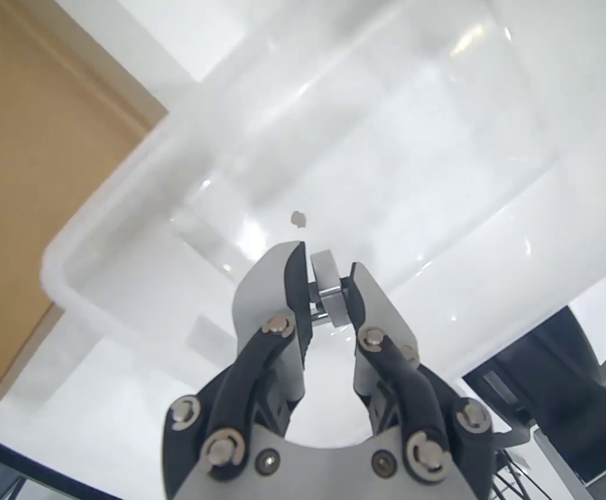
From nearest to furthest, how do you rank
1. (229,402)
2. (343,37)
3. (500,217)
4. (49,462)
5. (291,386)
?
(229,402) < (291,386) < (343,37) < (500,217) < (49,462)

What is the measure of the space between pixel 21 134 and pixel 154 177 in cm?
8.6

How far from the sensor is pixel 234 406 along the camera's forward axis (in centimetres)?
6.9

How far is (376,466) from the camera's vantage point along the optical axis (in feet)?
0.181

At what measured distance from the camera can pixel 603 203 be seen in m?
0.234

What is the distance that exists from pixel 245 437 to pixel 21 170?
231 mm

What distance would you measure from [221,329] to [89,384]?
13.7 cm

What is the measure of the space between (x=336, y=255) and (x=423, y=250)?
0.076 meters

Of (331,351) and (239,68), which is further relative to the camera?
(331,351)

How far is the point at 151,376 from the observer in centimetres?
24.6

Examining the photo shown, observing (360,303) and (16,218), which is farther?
(16,218)

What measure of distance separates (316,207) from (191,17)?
0.137 meters

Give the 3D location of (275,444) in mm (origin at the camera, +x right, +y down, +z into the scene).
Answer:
(-7, 45, 60)

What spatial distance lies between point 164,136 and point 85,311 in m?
0.152

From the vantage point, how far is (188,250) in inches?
8.23

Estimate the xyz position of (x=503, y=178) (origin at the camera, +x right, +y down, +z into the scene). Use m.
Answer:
(0.162, -0.058, 0.219)

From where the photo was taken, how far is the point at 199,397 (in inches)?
3.03

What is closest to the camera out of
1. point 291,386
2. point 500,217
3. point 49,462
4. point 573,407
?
point 291,386

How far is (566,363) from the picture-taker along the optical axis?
57.8 centimetres

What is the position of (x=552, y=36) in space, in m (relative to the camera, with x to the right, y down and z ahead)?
(0.178, -0.155, 0.184)

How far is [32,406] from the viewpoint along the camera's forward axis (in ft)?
0.799

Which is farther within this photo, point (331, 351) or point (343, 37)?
point (331, 351)

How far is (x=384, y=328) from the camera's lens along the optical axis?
0.096 meters
